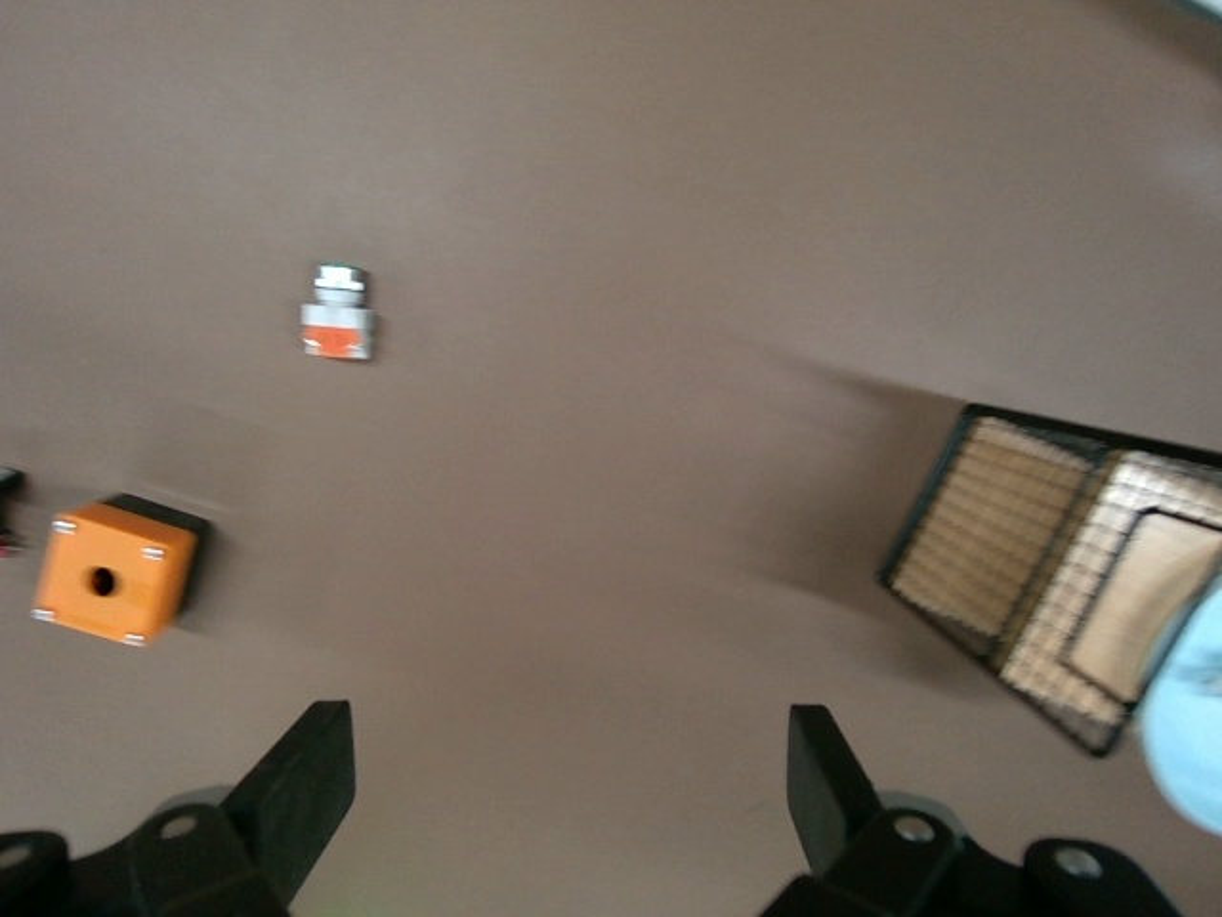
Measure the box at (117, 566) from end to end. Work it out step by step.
Physical size ≈ 8.5 cm
Endpoints: (98, 634), (133, 511)
Size in the image = sqrt((133 - 98)^2 + (634 - 511)^2) = 128 px
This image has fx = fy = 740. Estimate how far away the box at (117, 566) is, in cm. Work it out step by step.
Depth = focal length * physical size / size in the image = 740 * 8.5 / 128 = 49.1 cm
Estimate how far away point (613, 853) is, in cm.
62.5
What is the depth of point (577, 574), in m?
0.57
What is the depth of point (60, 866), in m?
0.10
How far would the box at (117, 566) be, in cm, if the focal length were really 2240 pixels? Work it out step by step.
Depth = focal length * physical size / size in the image = 2240 * 8.5 / 128 = 148.8 cm
